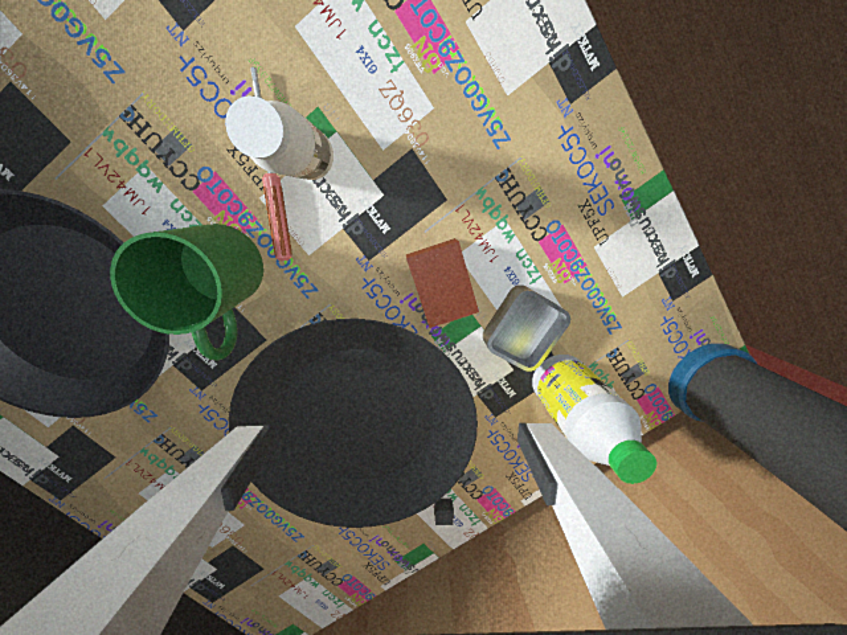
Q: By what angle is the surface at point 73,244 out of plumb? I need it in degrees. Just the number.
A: 90
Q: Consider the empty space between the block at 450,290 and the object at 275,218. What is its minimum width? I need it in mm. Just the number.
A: 104
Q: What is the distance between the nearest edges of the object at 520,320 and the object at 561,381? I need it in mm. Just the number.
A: 15
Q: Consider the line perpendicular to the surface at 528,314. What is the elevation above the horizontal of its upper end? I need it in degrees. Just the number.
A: 90
